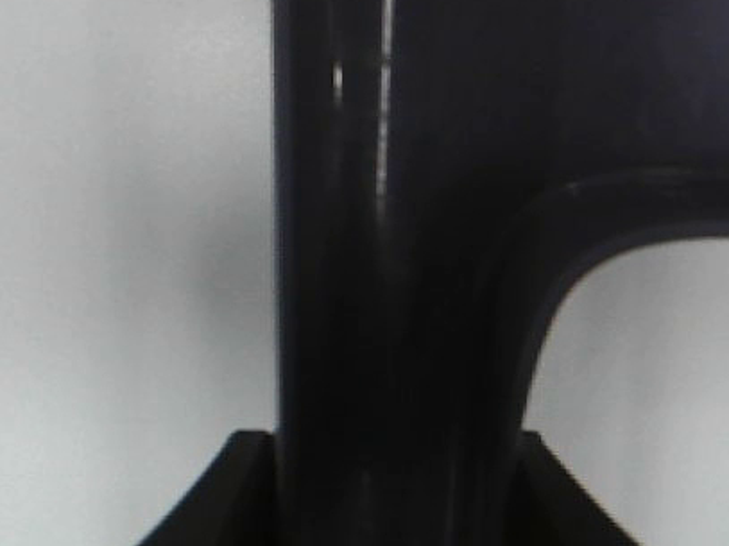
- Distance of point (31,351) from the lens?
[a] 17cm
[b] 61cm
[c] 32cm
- [a]
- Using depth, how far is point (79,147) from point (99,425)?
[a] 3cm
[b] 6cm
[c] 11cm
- [b]
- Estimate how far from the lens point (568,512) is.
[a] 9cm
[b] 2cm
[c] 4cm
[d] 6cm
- [a]
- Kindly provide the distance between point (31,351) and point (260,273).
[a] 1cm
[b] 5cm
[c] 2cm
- [b]
